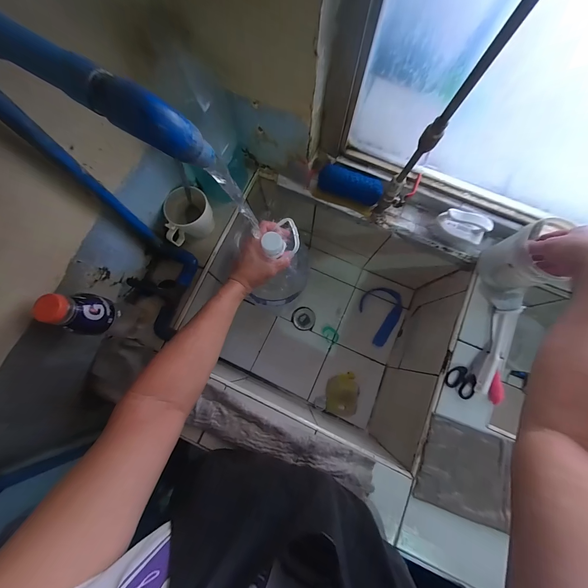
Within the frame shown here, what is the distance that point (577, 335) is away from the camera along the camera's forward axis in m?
0.297

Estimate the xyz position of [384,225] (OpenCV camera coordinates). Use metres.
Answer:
(0.212, -0.159, 0.594)

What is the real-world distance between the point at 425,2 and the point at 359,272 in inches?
24.92

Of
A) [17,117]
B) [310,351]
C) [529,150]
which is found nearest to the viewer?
[17,117]

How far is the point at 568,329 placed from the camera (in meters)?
0.308

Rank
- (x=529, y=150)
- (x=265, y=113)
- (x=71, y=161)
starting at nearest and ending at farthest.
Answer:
(x=71, y=161) < (x=265, y=113) < (x=529, y=150)

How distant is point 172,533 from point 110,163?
0.471m

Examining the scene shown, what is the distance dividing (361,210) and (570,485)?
1.737ft

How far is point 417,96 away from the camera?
46.5 centimetres

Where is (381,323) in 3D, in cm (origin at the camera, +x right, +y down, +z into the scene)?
(28.8, 9.8, 84.0)

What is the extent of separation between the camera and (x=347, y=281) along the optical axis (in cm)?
87.7

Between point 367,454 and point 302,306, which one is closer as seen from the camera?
point 367,454

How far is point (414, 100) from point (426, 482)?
0.714 meters

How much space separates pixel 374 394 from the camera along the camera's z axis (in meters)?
0.788

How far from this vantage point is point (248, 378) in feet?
2.470

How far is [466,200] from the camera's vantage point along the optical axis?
21.61 inches

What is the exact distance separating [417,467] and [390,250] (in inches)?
23.59

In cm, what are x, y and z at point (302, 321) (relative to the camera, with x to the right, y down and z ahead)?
(2.8, 9.3, 85.4)

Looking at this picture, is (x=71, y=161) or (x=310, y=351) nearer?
(x=71, y=161)

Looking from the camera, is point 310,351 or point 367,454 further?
point 310,351

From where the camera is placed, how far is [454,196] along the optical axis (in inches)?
21.72

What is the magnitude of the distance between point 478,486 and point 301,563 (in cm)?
41.0

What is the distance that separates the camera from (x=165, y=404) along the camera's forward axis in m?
0.332
